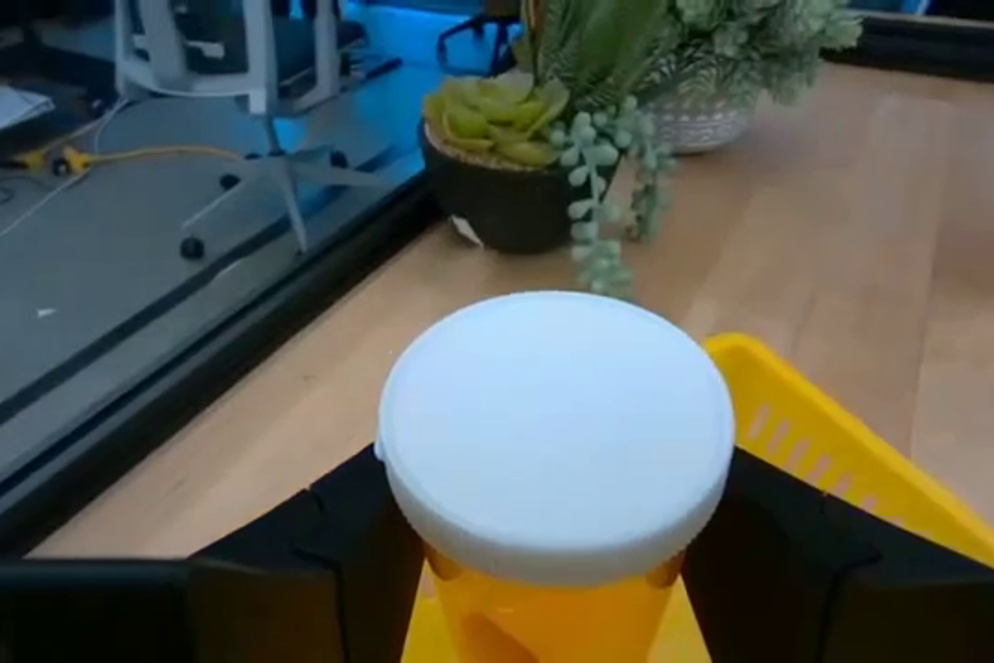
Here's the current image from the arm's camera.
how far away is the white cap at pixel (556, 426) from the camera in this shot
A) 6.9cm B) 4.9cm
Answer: A) 6.9cm
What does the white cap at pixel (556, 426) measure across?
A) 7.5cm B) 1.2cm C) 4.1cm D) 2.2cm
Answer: C) 4.1cm
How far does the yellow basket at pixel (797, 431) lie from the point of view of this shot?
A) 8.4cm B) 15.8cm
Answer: B) 15.8cm
